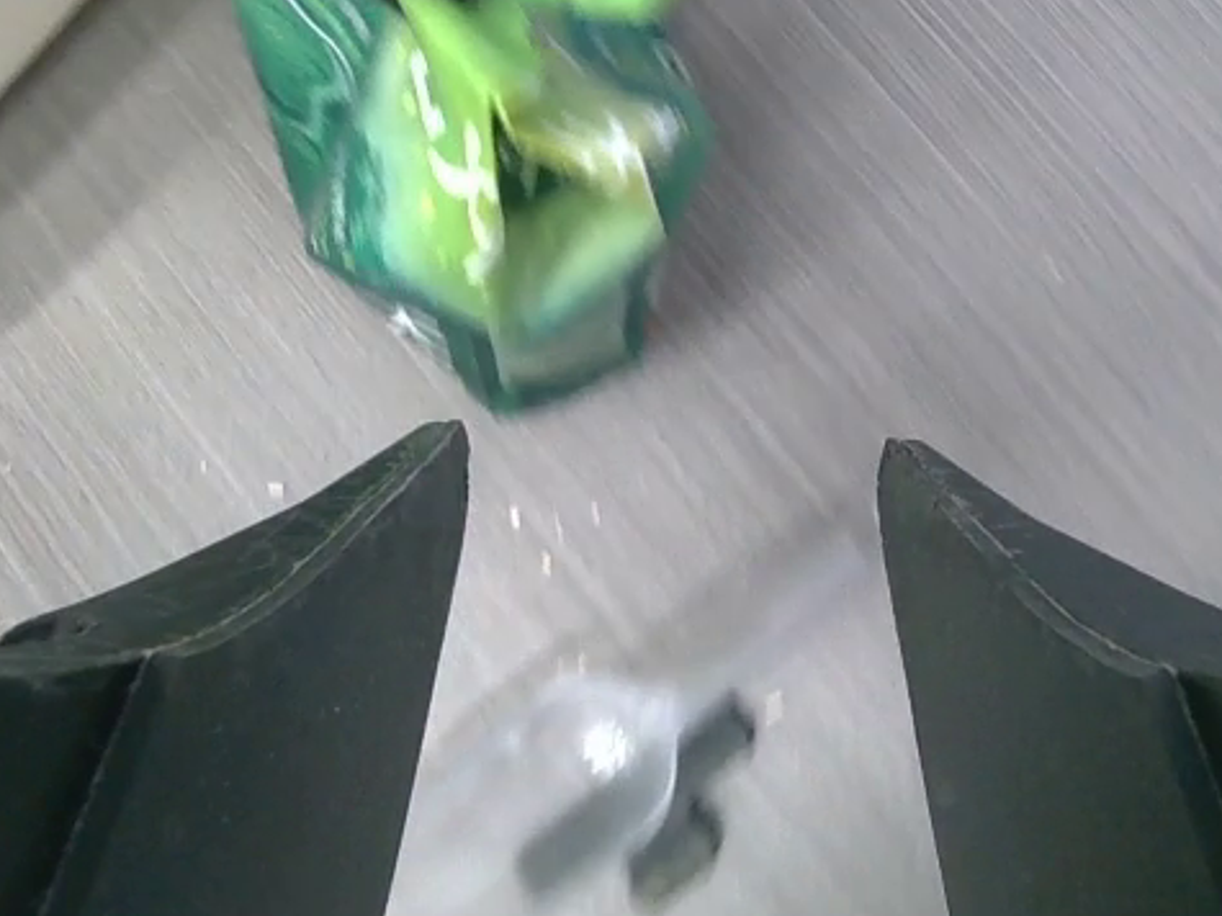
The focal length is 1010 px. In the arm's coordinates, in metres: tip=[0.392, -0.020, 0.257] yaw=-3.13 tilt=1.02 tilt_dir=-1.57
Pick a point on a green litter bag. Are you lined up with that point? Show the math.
Green litter bag: at (492, 155)
Where the gripper would land if lowered straight down: (666, 474)
Gap right in the image: about -0.038 m
Gap up in the image: about 0.067 m
Image right, in the arm's axes = (cos(yaw), sin(yaw)) = (cos(-3.13), sin(-3.13)) = (-1.000, -0.012)
Image up, in the arm's axes = (-sin(yaw), cos(yaw)) = (0.012, -1.000)
Move = gap right * image right + gap up * image up = -0.038 * (-1.000, -0.012) + 0.067 * (0.012, -1.000) = (0.039, -0.067) m
New position = tip + move = (0.392, -0.020) + (0.039, -0.067) = (0.431, -0.087) m
Distance to move = sqrt(0.039^2 + (-0.067)^2) = 0.078 m
Lined up (within 0.02 m)? 0.078 >= 0.02, so no
